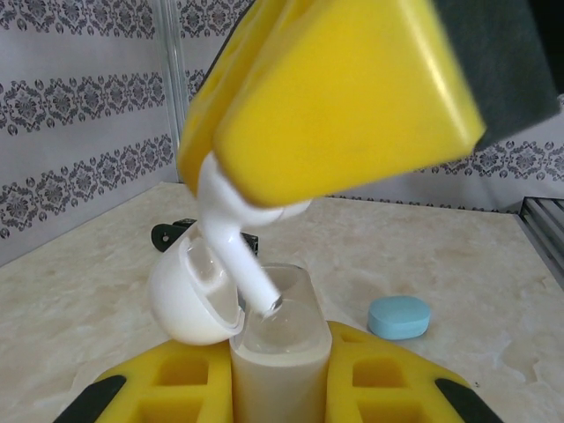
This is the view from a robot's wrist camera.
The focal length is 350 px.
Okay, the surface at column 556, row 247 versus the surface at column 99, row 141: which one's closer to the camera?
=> the surface at column 556, row 247
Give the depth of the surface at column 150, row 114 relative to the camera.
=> 74.1 cm
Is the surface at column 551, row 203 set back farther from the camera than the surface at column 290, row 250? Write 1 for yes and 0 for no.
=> 1
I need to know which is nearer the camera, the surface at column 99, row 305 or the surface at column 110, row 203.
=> the surface at column 99, row 305
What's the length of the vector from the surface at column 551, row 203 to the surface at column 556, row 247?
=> 15.8 cm
